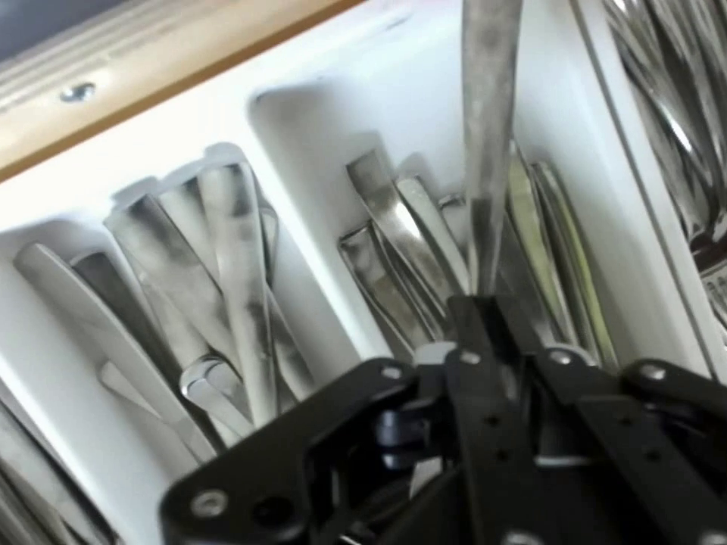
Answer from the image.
range pixel (369, 382) to the spoon at (490, 99): 9 centimetres
range pixel (709, 214) to pixel (414, 461): 19 centimetres
range pixel (572, 203) to pixel (372, 169): 9 centimetres
range pixel (191, 518) to pixel (569, 189): 20 centimetres
pixel (372, 169) distance from viewpoint: 24 centimetres
closer to viewer pixel (191, 518) vs the spoon at (490, 99): pixel (191, 518)
nearer of pixel (414, 461) and pixel (572, 203): pixel (414, 461)
